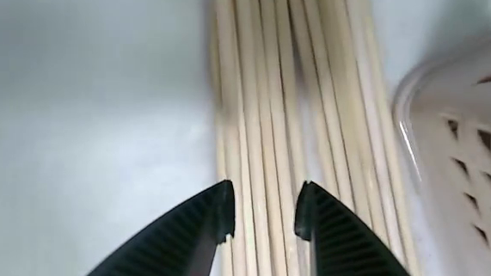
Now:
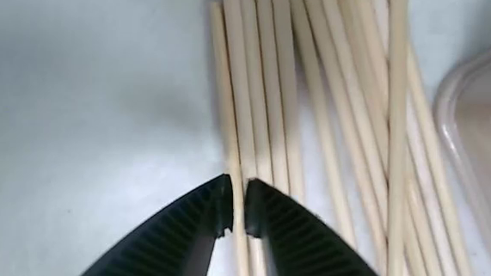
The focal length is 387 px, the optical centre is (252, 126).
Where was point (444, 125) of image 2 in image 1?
[401, 121]
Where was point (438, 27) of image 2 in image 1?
[402, 33]
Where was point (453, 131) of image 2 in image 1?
[409, 127]
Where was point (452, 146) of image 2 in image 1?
[407, 142]
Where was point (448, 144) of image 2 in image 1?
[404, 140]
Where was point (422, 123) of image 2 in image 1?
[383, 117]
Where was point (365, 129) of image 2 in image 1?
[333, 118]
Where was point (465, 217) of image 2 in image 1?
[415, 206]
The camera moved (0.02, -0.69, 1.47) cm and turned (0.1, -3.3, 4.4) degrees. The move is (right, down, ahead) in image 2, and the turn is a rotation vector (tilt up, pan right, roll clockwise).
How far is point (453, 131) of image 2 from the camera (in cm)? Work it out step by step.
Same point in image 1: (409, 127)
Lens distortion: small
With the camera's turn undone = (409, 127) rotated by (-0.1, 3.3, -4.4) degrees = (435, 114)
Parallax in x = 435 − 453 = -18 px
Pixels from centre = 435 − 252 = 183 px
Depth = (focal length × move right − pixels from centre × move ahead) ÷ parallax = (387 × 0.02 − 183 × 1.47) ÷ (-18) = (7.74 − 269.01) ÷ (-18) = -261.27 ÷ (-18) = 14.5 cm
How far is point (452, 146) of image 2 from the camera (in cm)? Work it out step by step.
Same point in image 1: (407, 142)
Lens distortion: small
With the camera's turn undone = (407, 142) rotated by (-0.1, 3.3, -4.4) degrees = (434, 130)
Parallax in x = 434 − 452 = -18 px
Pixels from centre = 434 − 252 = 182 px
Depth = (focal length × move right − pixels from centre × move ahead) ÷ parallax = (387 × 0.02 − 182 × 1.47) ÷ (-18) = (7.74 − 267.54) ÷ (-18) = -259.8 ÷ (-18) = 14.4 cm
